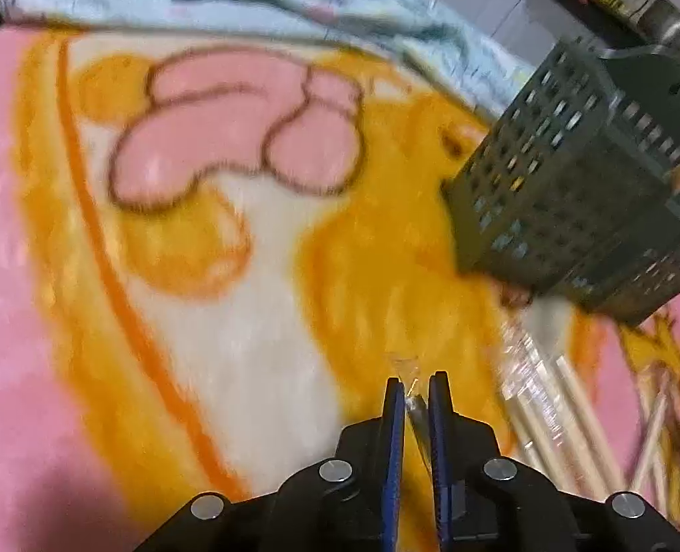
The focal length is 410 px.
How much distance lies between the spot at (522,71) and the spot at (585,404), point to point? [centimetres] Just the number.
39.1

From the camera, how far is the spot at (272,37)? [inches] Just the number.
10.8

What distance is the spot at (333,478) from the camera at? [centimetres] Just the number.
7.4

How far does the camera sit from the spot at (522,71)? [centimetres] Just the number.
40.4

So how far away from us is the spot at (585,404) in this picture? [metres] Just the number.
0.181

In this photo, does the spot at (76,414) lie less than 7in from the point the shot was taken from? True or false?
True

